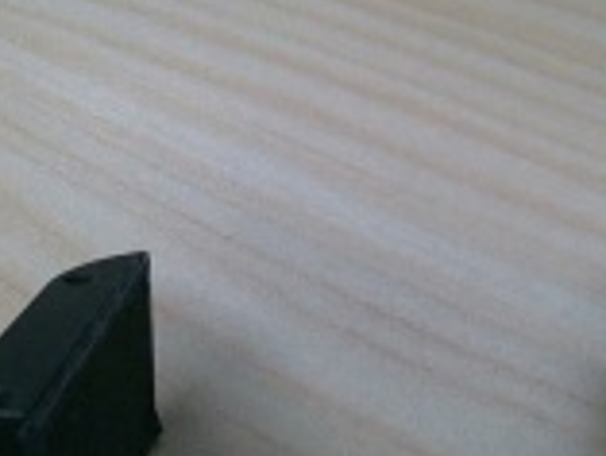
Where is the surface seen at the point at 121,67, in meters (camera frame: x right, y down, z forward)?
(-0.030, -0.026, 0.139)

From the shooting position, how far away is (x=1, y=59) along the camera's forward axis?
0.140 meters

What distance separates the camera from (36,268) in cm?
11.8

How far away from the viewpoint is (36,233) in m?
0.122

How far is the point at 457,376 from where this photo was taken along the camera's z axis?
0.109m

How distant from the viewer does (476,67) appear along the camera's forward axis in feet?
0.450

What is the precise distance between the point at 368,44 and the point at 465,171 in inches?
1.16

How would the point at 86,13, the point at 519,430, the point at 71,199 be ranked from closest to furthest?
the point at 519,430 → the point at 71,199 → the point at 86,13

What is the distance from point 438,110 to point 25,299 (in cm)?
6.8

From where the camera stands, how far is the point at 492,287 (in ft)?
0.379

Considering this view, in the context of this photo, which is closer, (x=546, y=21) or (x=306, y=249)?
(x=306, y=249)

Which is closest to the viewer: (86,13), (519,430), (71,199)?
(519,430)

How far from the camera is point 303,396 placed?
0.353 feet

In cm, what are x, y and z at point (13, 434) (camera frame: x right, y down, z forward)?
(-2.0, 1.5, 5.9)

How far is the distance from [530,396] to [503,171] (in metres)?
0.036

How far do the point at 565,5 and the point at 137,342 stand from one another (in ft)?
0.328

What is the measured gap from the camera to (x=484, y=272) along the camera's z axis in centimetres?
11.7

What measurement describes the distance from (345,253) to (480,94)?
3.7 cm

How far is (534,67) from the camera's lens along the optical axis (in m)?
0.137

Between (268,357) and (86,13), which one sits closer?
(268,357)

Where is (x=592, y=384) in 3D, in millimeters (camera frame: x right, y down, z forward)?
(38, 20, 108)

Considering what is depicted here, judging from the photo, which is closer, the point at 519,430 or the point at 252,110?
the point at 519,430

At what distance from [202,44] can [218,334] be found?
0.053m
